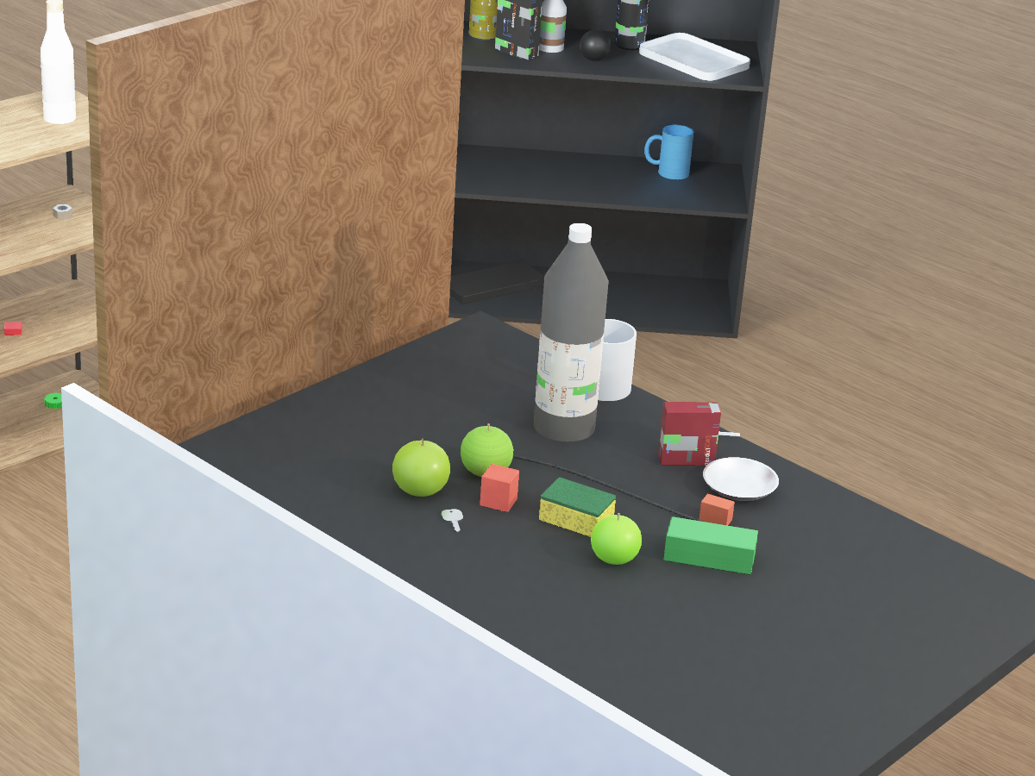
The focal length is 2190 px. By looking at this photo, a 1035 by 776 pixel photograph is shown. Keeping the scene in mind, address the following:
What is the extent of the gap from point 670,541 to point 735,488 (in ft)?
0.689

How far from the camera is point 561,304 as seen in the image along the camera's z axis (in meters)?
2.971

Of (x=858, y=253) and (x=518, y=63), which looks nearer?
(x=518, y=63)

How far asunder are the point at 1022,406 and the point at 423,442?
7.281 ft

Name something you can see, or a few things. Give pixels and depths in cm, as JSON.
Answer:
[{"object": "bottle", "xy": [571, 341], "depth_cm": 299.3}]

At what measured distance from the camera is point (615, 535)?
277.6 cm

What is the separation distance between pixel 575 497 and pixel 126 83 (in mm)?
789

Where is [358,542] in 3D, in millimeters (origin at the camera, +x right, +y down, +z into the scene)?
(-205, 199, 2818)

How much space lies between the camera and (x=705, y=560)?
2.811m

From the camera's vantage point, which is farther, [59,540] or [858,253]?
[858,253]

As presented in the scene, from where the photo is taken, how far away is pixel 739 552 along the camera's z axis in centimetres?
279.5

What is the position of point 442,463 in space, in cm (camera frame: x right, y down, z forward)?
(-9.9, 10.0, 289.5)

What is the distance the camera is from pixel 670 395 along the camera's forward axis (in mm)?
4699

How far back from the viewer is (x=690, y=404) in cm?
301.0

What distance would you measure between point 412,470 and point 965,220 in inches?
119.71

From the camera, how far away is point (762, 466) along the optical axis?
118.46 inches

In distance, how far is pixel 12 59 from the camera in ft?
20.150

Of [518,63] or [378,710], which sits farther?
[518,63]
